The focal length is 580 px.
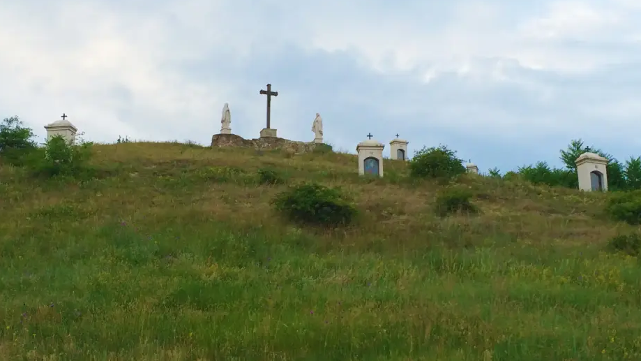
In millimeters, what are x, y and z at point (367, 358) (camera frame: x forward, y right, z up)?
(5389, 433, -1650)

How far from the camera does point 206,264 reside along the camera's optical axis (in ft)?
29.8

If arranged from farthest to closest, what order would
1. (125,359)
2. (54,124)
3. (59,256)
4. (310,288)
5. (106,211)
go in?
1. (54,124)
2. (106,211)
3. (59,256)
4. (310,288)
5. (125,359)

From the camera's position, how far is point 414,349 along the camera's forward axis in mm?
5613

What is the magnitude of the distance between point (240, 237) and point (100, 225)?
306cm

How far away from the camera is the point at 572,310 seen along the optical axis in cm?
707

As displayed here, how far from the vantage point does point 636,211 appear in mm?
14931

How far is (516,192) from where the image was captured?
62.6 ft

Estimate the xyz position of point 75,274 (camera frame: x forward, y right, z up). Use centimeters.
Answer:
(822, -347, -134)

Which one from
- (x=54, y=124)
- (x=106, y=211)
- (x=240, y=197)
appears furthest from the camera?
(x=54, y=124)

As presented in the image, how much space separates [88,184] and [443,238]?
33.8ft

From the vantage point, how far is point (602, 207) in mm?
16751

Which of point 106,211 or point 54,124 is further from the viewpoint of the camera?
point 54,124

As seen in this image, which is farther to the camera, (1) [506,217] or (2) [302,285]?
(1) [506,217]

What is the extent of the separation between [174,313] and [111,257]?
3259mm

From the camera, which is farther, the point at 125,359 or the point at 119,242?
the point at 119,242

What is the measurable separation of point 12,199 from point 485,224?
11.6m

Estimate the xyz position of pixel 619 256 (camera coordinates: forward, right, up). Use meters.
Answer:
(10.42, 5.34, -1.36)

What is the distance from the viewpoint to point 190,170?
65.1ft

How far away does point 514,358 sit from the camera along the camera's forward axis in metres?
5.38

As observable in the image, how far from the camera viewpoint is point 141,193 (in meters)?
15.8

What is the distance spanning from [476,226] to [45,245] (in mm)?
8842

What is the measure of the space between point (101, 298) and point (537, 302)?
5.47m
